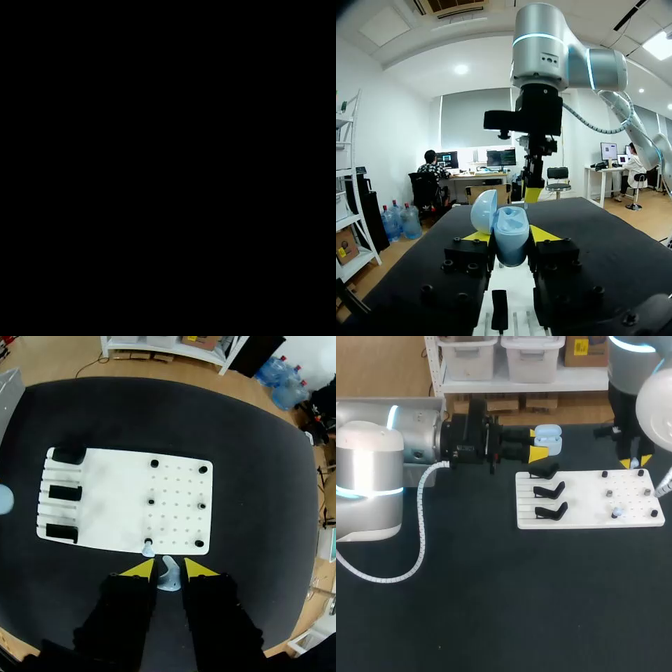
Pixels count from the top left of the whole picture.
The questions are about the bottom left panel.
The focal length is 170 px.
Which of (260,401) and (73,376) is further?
(260,401)

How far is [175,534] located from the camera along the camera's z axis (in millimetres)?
256

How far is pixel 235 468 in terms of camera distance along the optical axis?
28.9 centimetres

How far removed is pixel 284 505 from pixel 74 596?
1.510 feet

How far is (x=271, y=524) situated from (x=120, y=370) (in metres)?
1.557

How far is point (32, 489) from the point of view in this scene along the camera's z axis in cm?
22.8

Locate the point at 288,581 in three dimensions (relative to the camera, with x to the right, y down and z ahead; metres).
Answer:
(0.291, 0.194, 0.295)

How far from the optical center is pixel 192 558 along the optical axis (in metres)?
0.264

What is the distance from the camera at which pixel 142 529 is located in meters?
0.248

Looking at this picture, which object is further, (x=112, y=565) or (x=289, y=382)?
(x=289, y=382)

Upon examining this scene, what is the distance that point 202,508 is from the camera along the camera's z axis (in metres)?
0.261

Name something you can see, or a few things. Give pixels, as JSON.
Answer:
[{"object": "pale earbud", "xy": [167, 576]}]

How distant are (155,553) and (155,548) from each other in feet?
0.034

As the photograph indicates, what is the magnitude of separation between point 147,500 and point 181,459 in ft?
0.287

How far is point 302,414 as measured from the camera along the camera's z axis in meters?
1.342

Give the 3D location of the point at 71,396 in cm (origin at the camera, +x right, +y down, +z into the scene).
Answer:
(-20.6, -22.3, 25.0)

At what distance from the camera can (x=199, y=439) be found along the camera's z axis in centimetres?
28.2

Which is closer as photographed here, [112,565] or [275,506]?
[112,565]
